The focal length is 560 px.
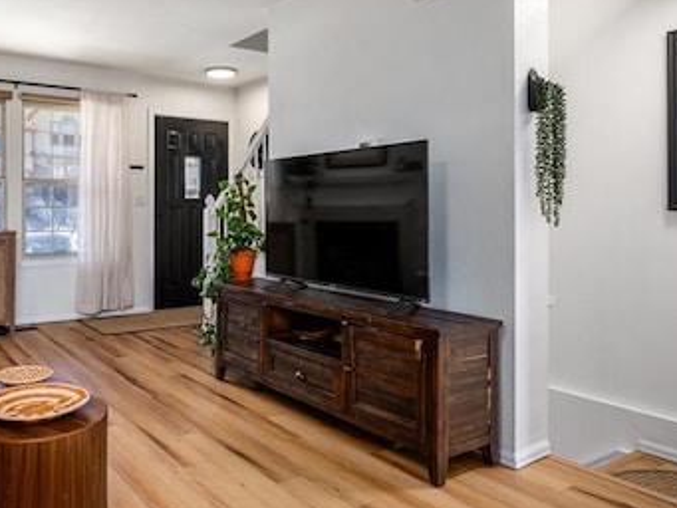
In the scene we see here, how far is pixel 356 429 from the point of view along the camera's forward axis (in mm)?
2960

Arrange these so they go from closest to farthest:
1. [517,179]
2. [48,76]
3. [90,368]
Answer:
[517,179] < [90,368] < [48,76]

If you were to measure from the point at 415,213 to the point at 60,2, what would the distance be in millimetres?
2733

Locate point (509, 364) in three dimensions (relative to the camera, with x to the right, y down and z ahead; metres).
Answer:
(0.69, 0.46, 2.64)

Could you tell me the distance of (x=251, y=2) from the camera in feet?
12.0

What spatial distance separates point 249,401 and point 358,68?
1.99 metres

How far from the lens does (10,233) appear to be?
14.2 ft

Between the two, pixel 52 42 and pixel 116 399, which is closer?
pixel 116 399

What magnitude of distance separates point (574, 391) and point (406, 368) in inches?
66.6

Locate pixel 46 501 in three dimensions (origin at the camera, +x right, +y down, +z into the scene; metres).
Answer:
(-0.90, 0.76, 1.65)

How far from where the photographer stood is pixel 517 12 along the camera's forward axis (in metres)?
2.54

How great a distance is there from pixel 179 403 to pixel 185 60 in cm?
329

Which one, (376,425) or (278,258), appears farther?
(278,258)

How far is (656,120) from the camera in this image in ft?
11.0

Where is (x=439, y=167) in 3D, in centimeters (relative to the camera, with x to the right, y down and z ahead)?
(46, -43, 285)

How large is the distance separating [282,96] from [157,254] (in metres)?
2.72

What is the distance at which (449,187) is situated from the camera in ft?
9.27

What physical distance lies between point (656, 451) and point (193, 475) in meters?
2.50

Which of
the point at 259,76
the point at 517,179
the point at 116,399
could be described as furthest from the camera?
the point at 259,76

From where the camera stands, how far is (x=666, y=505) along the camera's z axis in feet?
8.06

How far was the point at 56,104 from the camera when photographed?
4.91 metres

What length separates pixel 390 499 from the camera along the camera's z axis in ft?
7.53

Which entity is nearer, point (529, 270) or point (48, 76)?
point (529, 270)
